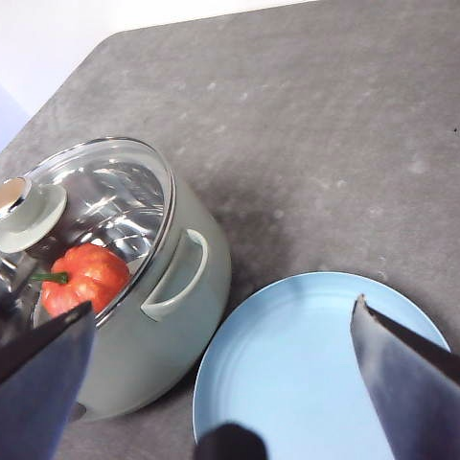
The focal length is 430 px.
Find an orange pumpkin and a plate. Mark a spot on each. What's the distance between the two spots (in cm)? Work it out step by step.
Orange pumpkin: pixel (87, 272), depth ≈ 38.1 cm
Plate: pixel (321, 374), depth ≈ 34.9 cm
Gap across the image ≈ 21.4 cm
Depth gap = 38.1 - 34.9 = 3.2 cm
Distance = √(gap across the image² + depth gap²) = √(21.4² + 3.2²) = 21.6 cm
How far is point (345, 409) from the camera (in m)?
0.325
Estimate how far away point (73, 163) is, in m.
0.437
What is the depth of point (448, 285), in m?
0.349
